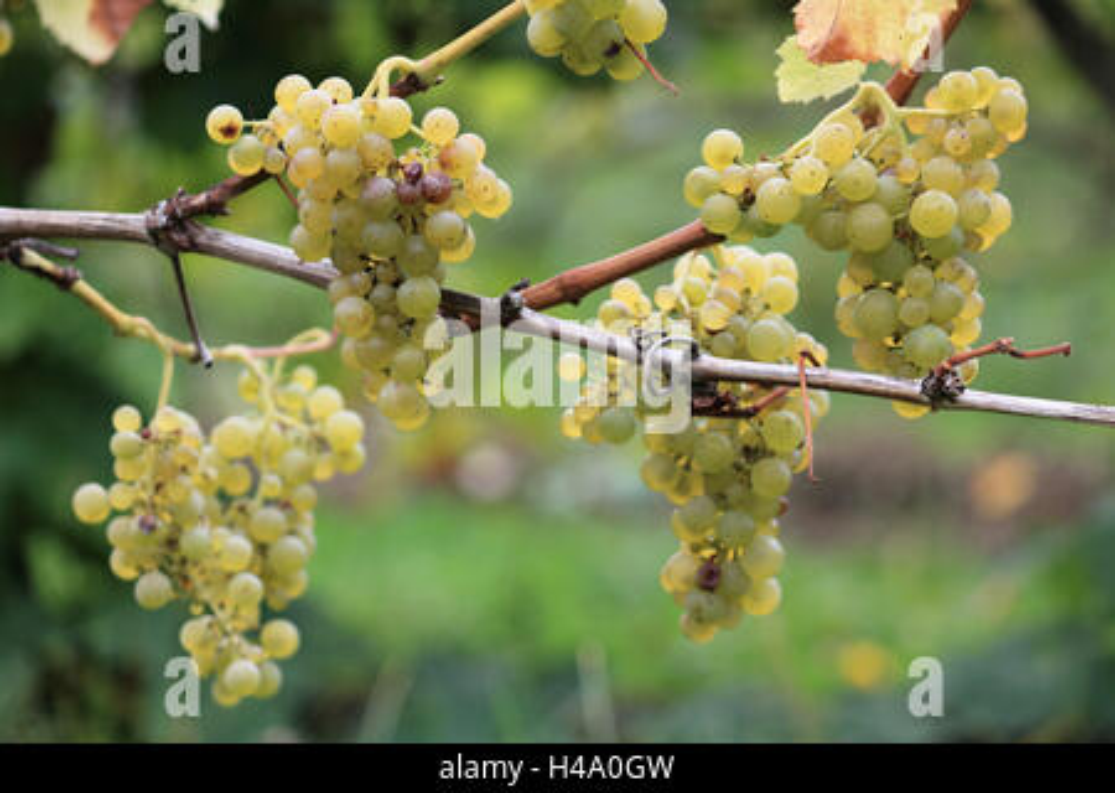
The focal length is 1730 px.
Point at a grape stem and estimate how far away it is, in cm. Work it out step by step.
Location: (999, 350)
Opposite edges: (935, 370), (1071, 345)
Span in the image = sqrt((1071 - 935)^2 + (370 - 345)^2) = 138 px
True span: about 4.2 cm
Distance from the camera = focal length * true span / span in the image = 1730 * 4.2 / 138 = 52.7 cm
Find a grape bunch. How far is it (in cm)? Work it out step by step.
Location: (714, 449)
Opposite edges: (704, 256), (724, 623)
Span in the image = sqrt((724 - 704)^2 + (623 - 256)^2) = 368 px
True span: about 12.5 cm
Distance from the camera = focal length * true span / span in the image = 1730 * 12.5 / 368 = 58.8 cm
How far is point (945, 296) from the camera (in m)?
0.538
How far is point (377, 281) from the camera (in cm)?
54.2
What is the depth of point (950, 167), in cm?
52.4
